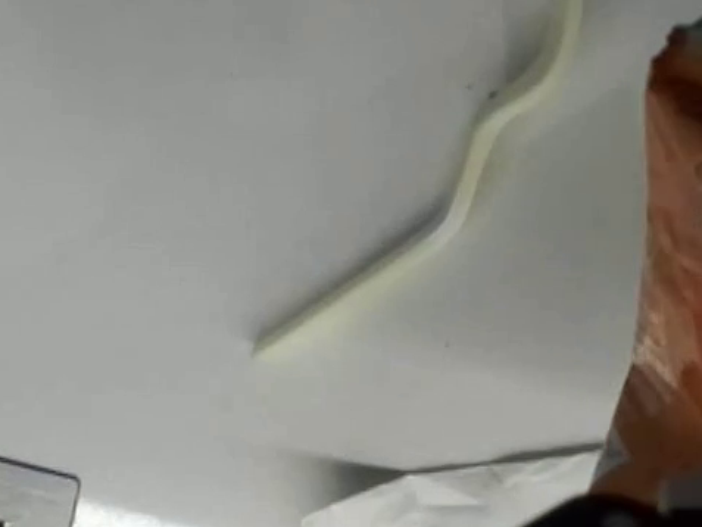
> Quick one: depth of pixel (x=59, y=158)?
It's 29.9 centimetres away.
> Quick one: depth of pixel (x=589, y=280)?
It's 28.2 centimetres away.
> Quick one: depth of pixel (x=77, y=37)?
It's 29.4 centimetres away.
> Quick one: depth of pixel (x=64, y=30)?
It's 29.4 centimetres away.
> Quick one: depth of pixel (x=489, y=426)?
It's 29.1 centimetres away.
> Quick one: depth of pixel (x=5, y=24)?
It's 29.6 centimetres away.
